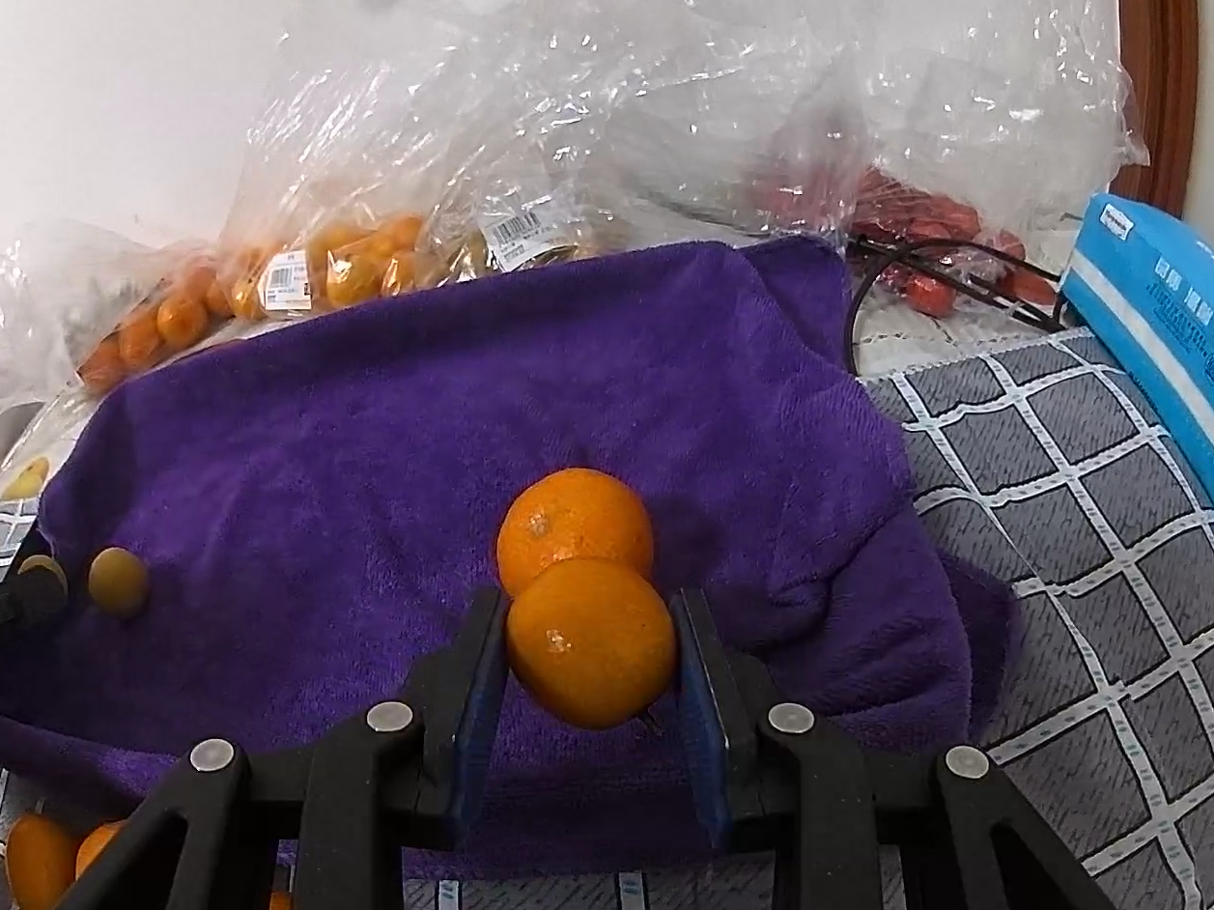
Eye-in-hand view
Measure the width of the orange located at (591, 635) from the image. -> 0.029 m
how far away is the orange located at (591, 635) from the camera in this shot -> 0.097 m
